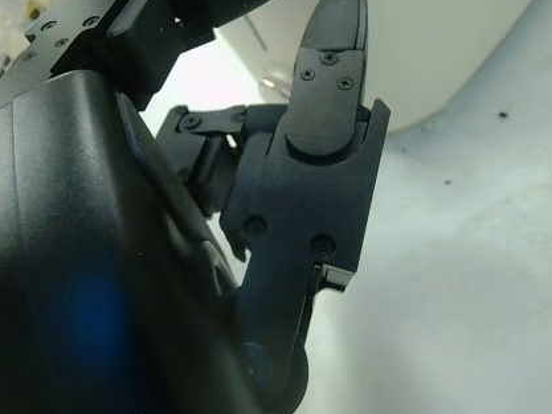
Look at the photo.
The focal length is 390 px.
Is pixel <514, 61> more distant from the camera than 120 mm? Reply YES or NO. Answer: YES
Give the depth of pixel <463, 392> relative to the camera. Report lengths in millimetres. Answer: about 119 mm
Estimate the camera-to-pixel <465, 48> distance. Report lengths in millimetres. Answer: about 165 mm
